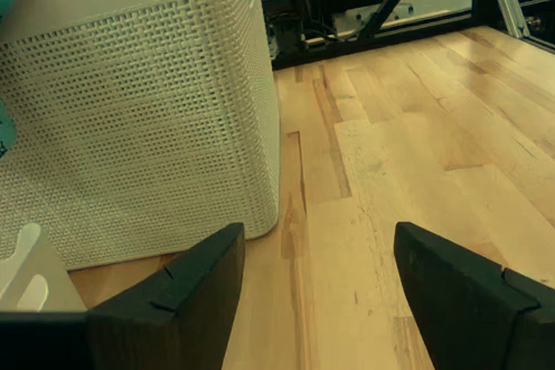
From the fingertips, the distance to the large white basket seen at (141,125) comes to 19 centimetres.
